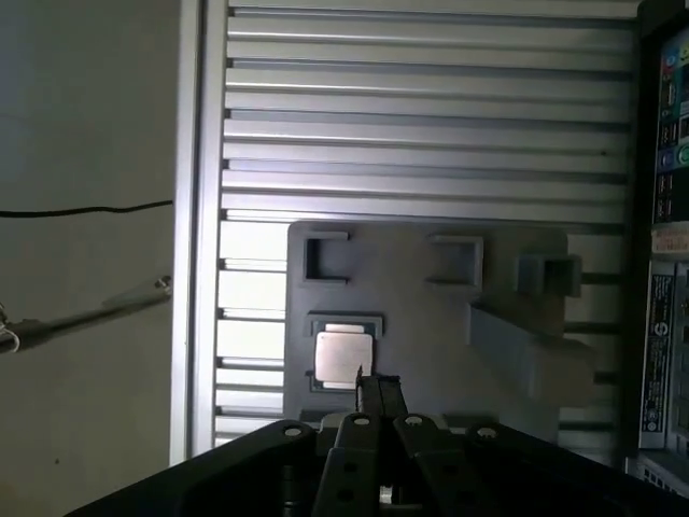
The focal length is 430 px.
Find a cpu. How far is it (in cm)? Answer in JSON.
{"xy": [345, 358], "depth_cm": 31.8}
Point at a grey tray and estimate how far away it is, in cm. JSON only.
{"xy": [431, 269], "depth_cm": 32.9}
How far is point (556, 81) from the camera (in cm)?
32.9
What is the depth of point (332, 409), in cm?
33.3
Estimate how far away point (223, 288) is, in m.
0.340
